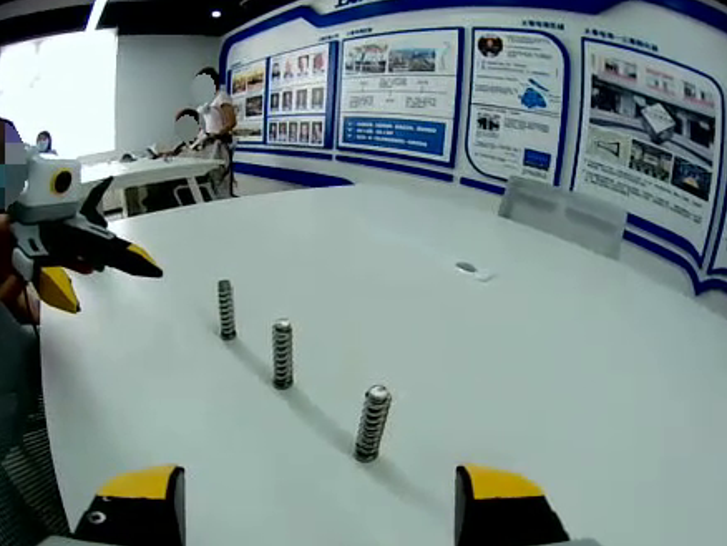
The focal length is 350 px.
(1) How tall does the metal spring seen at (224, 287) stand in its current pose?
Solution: It stands 5.5cm high.
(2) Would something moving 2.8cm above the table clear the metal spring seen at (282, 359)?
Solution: no
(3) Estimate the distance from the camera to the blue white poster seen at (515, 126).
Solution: Estimated at 174.4cm.
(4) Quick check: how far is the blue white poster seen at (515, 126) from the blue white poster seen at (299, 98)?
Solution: About 216.0cm, straight-line.
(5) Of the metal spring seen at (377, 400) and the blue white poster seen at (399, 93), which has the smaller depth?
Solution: The metal spring.
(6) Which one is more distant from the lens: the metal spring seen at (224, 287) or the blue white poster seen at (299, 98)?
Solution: I think the blue white poster.
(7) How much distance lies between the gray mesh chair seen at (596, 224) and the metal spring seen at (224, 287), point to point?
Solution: It comes to 104.2cm.
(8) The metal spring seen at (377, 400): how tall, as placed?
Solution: I'd say 5.8cm.
